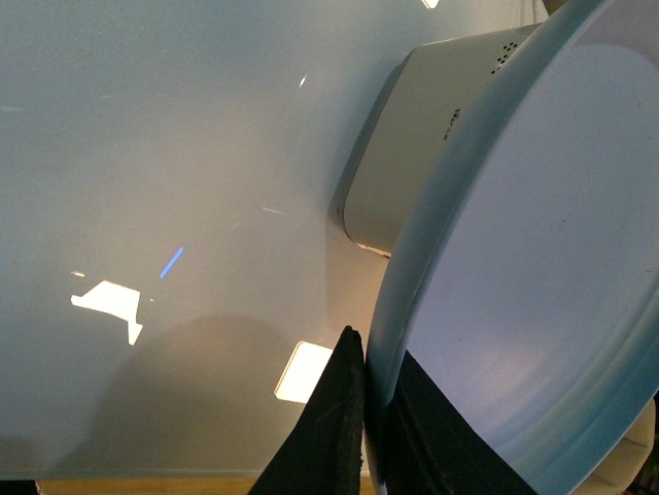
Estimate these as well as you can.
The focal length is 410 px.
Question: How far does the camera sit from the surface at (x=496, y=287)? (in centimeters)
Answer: Somewhere near 13.3 cm.

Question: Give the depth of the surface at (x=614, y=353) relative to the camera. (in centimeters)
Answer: I'd estimate 20.5 cm.

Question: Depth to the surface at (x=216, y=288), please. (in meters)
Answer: Approximately 0.392 m.

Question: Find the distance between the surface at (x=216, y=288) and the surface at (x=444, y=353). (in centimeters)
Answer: Best guess: 29.9 cm.

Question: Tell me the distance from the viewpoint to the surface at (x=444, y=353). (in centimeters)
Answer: Looks like 13.0 cm.

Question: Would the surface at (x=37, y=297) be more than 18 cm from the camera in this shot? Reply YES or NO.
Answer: YES.

